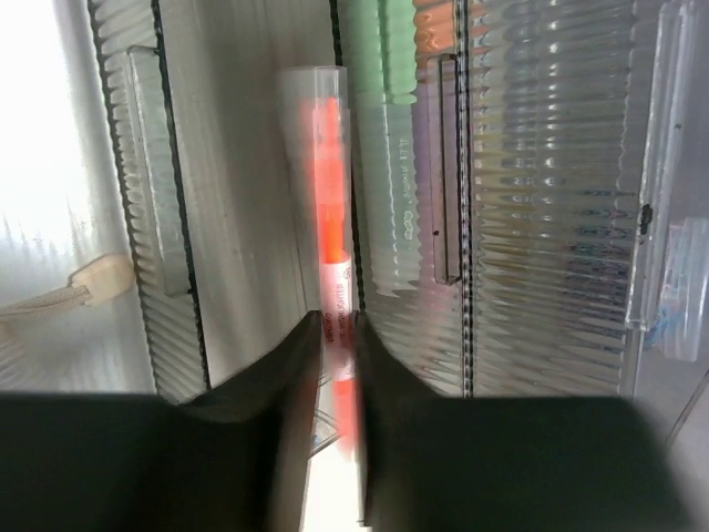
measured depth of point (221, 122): 7 inches
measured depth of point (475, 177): 5 inches
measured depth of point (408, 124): 6 inches
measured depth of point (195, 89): 7 inches
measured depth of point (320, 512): 11 inches
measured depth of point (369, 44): 6 inches
